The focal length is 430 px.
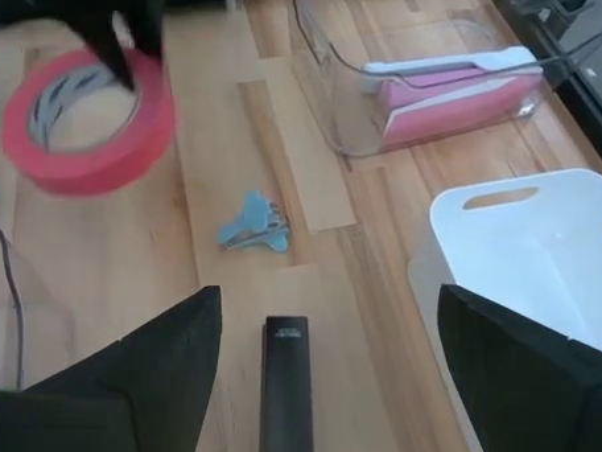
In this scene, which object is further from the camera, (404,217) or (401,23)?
(401,23)

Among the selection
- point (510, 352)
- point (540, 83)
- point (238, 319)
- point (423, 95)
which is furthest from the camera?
point (540, 83)

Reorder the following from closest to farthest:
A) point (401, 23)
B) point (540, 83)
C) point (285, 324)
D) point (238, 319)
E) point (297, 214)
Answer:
point (285, 324)
point (238, 319)
point (297, 214)
point (540, 83)
point (401, 23)

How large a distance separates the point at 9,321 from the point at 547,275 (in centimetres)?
41.1

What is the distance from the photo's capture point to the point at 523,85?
0.409 m

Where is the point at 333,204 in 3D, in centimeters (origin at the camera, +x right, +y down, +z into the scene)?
(2.7, -1.8, 36.7)

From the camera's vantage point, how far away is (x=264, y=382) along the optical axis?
25.8 centimetres

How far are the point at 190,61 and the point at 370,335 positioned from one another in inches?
12.61

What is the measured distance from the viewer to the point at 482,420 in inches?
3.39

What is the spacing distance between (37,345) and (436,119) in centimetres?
36.9

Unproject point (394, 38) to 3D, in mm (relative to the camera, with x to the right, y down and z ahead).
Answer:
(102, -205, 473)

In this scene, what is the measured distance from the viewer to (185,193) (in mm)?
362

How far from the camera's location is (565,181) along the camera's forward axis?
0.304 metres

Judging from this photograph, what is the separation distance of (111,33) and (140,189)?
130mm

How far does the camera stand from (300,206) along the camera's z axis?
364mm

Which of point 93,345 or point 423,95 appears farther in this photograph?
point 423,95

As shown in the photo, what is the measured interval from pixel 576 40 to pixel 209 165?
0.390 m

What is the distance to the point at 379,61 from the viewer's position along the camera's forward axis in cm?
45.3

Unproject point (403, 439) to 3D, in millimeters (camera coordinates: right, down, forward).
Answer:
(68, 142, 284)

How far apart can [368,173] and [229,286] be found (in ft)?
0.522

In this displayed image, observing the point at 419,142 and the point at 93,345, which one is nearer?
the point at 93,345

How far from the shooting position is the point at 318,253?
345mm

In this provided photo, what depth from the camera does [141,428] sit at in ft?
0.197
